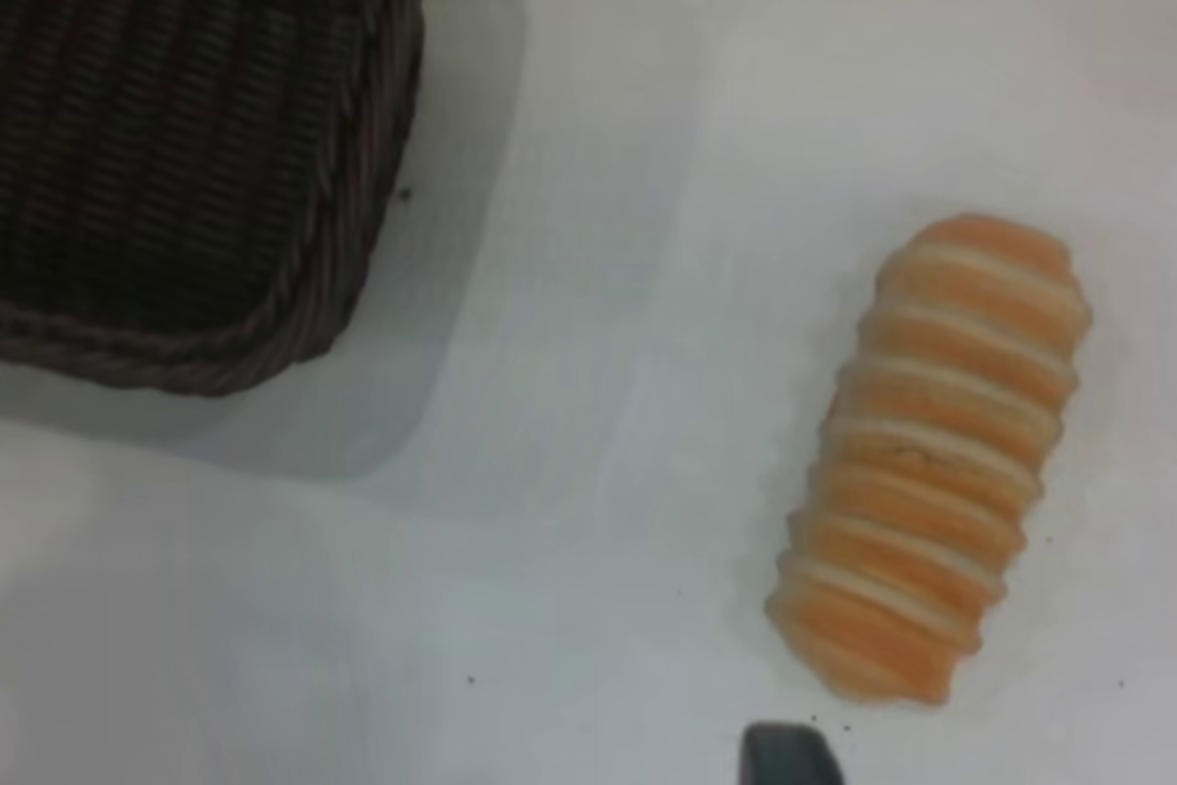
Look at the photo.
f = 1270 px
Input: From this photo, how wide is the bread seen at (x=940, y=433)? Reply in plain English.
Output: About 6.2 cm, judging by the image.
Input: Actual length of the bread seen at (x=940, y=433), please. Reply in plain English.
Output: Roughly 14.8 cm.
Input: The basket seen at (x=139, y=173) and the bread seen at (x=940, y=433): which of them is farther from the lens? Reply in plain English.
Output: The basket is farther.
